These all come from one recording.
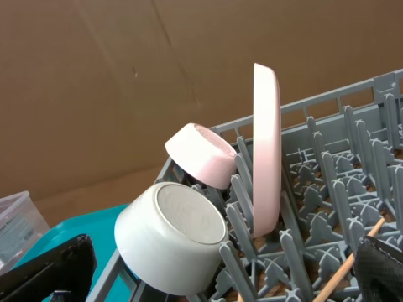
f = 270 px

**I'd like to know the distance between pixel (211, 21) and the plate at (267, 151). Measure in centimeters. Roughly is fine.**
40

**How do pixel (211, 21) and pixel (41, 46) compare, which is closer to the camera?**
pixel (211, 21)

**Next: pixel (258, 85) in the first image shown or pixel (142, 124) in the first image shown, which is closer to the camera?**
pixel (258, 85) in the first image shown

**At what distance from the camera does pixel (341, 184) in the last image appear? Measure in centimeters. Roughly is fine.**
23

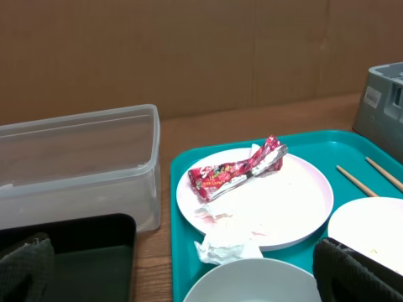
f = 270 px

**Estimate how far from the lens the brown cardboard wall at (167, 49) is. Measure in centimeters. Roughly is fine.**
55

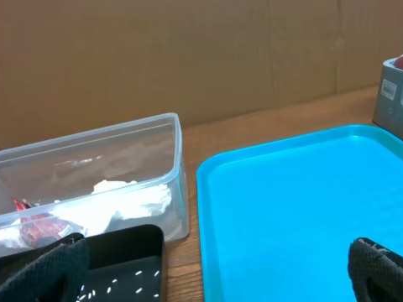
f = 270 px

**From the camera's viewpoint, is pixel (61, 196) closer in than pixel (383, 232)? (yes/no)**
no

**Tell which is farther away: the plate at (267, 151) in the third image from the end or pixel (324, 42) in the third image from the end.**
pixel (324, 42) in the third image from the end

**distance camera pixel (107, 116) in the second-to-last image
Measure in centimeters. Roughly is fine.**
41

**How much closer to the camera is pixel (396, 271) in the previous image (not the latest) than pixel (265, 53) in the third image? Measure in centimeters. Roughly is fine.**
31

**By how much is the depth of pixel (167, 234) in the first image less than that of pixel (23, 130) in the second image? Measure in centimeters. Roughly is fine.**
17

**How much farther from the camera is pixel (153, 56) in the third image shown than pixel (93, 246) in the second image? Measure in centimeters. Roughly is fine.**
25

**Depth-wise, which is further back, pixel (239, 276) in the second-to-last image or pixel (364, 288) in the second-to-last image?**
pixel (239, 276) in the second-to-last image

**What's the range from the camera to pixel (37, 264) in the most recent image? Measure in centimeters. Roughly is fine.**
7

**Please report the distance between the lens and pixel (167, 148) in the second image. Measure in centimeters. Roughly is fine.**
50

